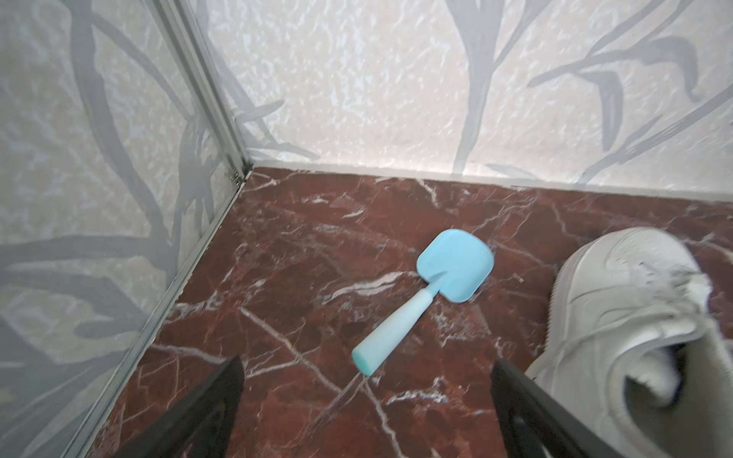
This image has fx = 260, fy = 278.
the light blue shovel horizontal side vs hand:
right
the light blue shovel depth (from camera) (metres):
0.271
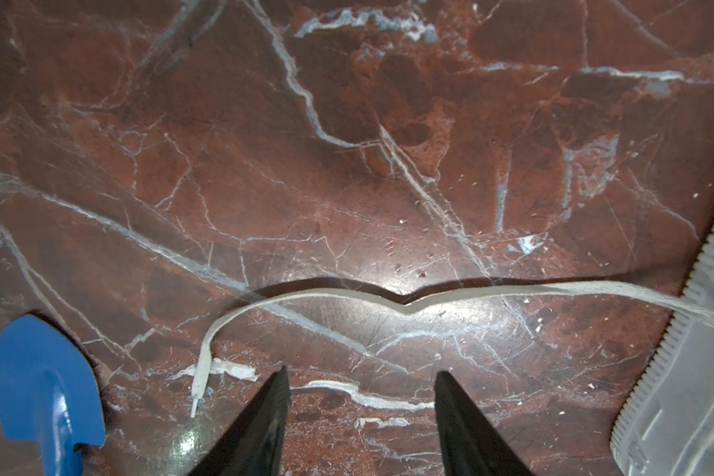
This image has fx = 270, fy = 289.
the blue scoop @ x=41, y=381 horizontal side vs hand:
left
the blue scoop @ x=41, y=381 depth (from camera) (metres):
0.167
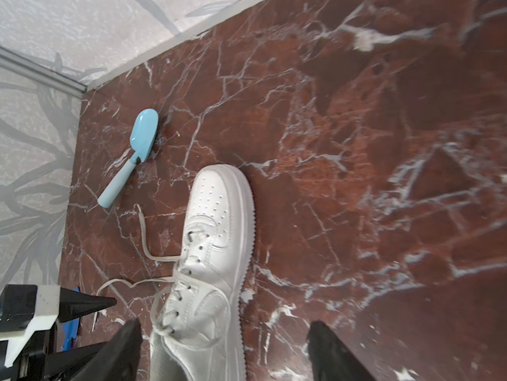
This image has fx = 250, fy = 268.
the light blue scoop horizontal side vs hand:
left
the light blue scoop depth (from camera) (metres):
0.470
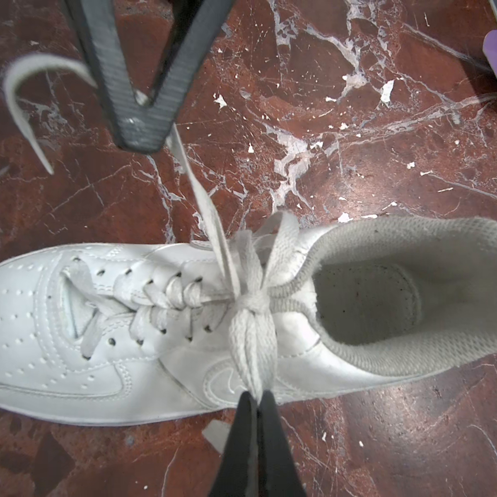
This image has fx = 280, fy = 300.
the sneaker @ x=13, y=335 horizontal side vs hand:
left
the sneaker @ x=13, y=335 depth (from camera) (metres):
0.130
